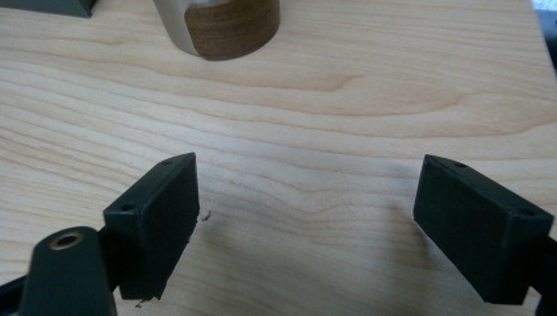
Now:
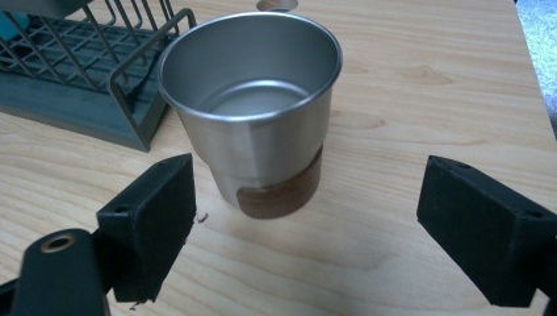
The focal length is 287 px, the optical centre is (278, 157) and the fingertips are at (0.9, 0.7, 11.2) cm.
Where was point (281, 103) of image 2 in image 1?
out of view
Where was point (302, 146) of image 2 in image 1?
out of view
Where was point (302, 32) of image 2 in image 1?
out of view
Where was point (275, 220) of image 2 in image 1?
[232, 61]
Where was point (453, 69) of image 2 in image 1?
out of view
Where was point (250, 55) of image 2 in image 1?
out of view
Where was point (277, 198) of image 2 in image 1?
[230, 19]
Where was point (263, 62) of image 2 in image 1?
out of view
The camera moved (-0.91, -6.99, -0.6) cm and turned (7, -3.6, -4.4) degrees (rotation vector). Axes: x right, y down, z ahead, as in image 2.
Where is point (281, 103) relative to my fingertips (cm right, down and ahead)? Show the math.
Match in image 1: out of view, so can't triangulate
Estimated depth: about 15.9 cm
Right of the camera = (x - centre x) * depth / focal length = (281 - 278) * 15.9 / 287 = 0.2 cm
Down from the camera = (y - centre y) * depth / focal length = (103 - 157) * 15.9 / 287 = -3.0 cm
Offset = (right, down, depth) - fingertips = (0.2, -3.0, 15.9) - (0.9, 0.7, 11.2) = (-0.7, -3.7, 4.7) cm
Between the fingers? no
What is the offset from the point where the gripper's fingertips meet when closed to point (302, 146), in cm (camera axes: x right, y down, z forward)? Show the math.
Match in image 1: out of view, so can't triangulate
Estimated depth: about 12.6 cm
Right of the camera = (x - centre x) * depth / focal length = (302 - 278) * 12.6 / 287 = 1.1 cm
Down from the camera = (y - centre y) * depth / focal length = (146 - 157) * 12.6 / 287 = -0.5 cm
Offset = (right, down, depth) - fingertips = (1.1, -0.5, 12.6) - (0.9, 0.7, 11.2) = (0.2, -1.2, 1.4) cm
Between the fingers? no
